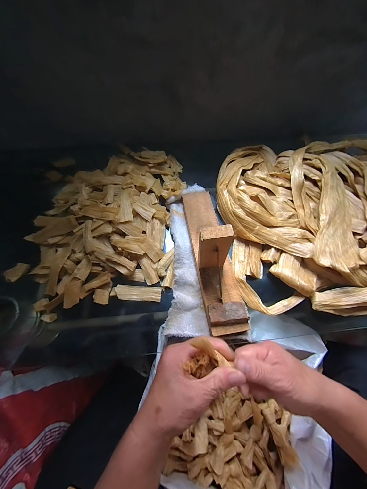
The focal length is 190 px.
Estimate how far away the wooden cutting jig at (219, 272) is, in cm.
30.9
